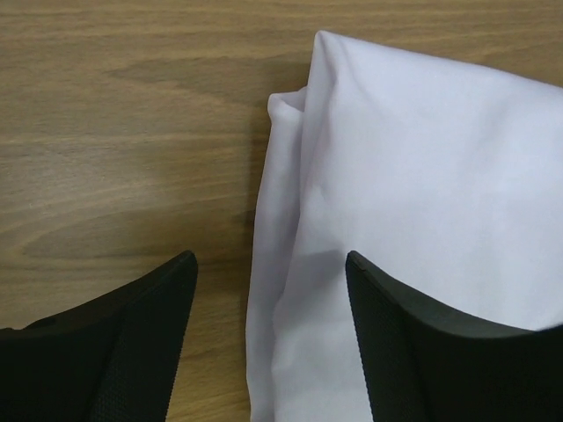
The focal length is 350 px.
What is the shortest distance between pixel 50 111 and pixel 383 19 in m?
0.171

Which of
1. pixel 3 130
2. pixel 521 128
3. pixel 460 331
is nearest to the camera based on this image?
pixel 460 331

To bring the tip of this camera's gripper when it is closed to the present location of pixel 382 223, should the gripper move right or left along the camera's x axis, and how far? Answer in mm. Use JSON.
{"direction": "right", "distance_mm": 50}

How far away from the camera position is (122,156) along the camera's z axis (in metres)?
0.159

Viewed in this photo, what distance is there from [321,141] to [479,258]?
10.1cm

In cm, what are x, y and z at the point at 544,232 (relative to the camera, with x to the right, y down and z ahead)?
(14.1, 0.9, 18.4)

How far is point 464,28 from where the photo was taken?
0.197 meters

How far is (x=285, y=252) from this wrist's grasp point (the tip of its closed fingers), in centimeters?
2.2

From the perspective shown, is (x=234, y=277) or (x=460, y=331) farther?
(x=234, y=277)

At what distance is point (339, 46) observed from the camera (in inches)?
5.40

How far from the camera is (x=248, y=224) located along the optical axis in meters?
0.178

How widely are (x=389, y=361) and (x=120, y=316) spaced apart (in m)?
0.072

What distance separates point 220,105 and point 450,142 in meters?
0.112

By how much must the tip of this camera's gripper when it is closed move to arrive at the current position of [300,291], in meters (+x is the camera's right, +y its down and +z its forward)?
(0.014, 0.015, 0.005)

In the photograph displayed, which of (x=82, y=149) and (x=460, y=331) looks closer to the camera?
(x=460, y=331)

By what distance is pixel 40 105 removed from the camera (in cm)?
14.8

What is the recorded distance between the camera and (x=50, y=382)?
61 mm

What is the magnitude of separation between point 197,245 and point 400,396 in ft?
0.384

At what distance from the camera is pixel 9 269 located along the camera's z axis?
0.500 feet

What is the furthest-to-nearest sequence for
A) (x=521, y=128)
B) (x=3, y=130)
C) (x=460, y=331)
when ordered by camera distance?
(x=521, y=128), (x=3, y=130), (x=460, y=331)

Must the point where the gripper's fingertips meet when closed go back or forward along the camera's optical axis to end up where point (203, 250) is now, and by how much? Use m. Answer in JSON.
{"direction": "forward", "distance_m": 0.024}

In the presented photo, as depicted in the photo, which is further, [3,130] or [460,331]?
[3,130]

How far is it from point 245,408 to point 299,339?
63 mm

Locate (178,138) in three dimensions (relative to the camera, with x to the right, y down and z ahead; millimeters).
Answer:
(-51, -37, 164)

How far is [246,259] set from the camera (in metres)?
0.180

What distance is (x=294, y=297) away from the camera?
0.507ft

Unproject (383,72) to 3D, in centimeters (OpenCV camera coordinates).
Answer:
(4.3, -6.1, 14.6)
